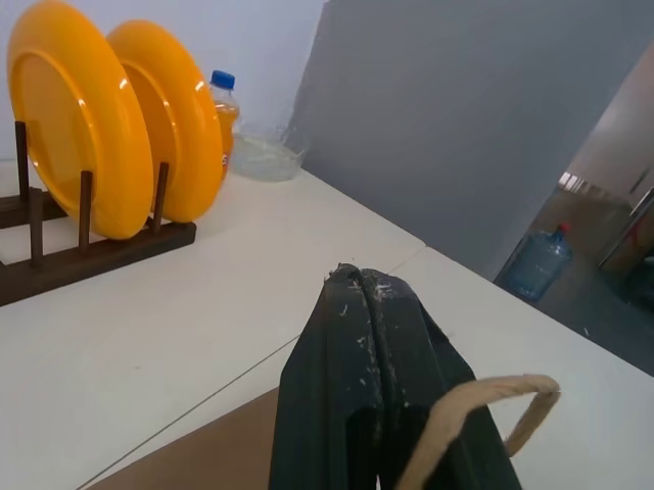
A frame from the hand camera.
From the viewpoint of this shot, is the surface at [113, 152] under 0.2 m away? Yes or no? No.
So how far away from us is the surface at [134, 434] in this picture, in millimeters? 263 mm.
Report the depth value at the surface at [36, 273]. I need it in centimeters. 32.7 cm.
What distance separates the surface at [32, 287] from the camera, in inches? 12.7 in.
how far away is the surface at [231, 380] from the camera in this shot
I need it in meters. 0.323 m.
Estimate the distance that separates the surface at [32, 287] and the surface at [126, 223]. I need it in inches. 3.5 in.
